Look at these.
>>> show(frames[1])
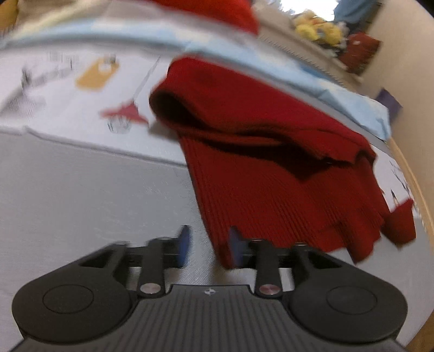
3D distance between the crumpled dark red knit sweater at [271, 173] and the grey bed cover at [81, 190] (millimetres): 244
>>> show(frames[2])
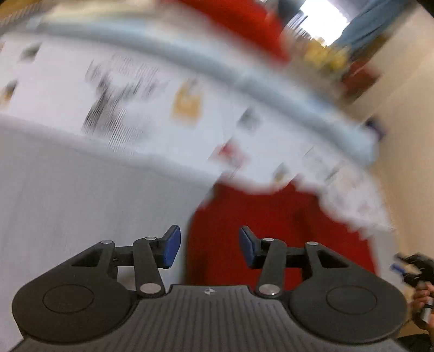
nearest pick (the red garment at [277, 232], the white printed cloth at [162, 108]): red garment
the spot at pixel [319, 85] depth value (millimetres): 1277
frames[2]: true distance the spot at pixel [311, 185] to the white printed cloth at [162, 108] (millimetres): 426
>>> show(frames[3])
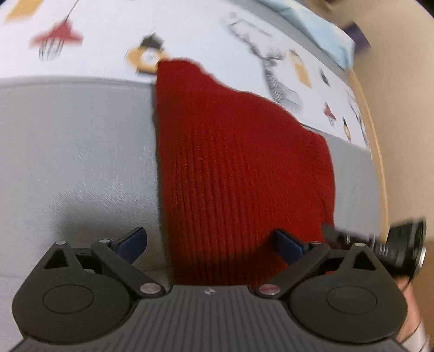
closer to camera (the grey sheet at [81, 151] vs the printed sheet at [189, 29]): grey sheet
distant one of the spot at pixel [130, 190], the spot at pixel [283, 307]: spot at pixel [130, 190]
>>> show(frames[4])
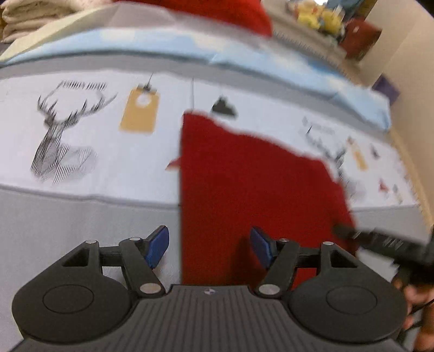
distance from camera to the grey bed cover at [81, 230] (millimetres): 226
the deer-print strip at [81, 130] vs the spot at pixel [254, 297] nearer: spot at pixel [254, 297]
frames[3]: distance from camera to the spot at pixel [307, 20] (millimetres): 538
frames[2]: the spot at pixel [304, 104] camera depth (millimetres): 786
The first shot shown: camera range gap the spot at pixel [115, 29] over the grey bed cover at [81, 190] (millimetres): 233
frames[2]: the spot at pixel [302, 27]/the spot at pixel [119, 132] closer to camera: spot at pixel [119, 132]
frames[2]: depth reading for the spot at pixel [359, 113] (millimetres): 1324
